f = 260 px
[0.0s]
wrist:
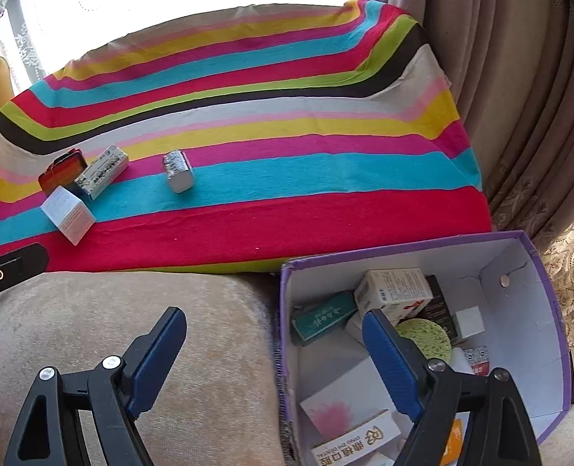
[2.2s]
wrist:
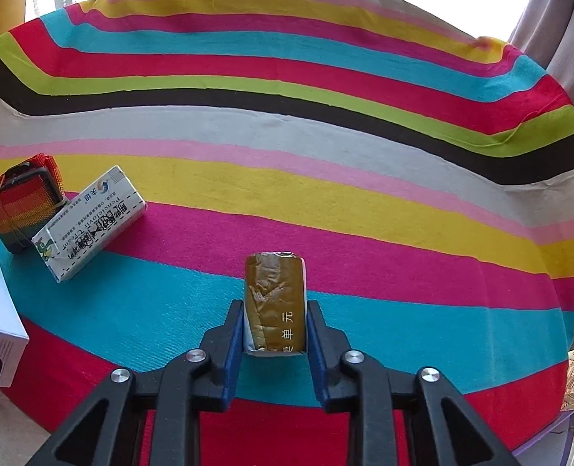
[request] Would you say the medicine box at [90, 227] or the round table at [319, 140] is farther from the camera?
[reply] The round table sits farther back.
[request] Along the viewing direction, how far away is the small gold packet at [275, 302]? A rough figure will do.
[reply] That's 0.11 metres.
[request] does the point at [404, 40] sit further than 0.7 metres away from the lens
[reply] No
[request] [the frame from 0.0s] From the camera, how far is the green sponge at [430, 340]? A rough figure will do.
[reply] Approximately 0.22 metres.
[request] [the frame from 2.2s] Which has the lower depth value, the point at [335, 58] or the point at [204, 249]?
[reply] Looks like the point at [204, 249].
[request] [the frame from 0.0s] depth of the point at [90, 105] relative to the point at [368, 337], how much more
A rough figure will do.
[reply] The point at [90, 105] is farther by 0.32 metres.
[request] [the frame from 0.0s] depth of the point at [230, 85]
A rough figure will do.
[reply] About 0.44 metres from the camera.
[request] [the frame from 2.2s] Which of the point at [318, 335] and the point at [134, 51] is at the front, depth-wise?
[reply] the point at [318, 335]
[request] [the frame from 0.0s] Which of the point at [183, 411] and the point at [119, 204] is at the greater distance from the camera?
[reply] The point at [119, 204] is the farther one.
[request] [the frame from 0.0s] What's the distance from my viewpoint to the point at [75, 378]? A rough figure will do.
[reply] 0.05 metres, roughly.
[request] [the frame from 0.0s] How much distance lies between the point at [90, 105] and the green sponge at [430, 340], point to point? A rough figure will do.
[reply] I'd say 0.77 metres.
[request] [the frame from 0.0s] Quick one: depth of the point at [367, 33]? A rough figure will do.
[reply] It's roughly 0.39 metres from the lens.
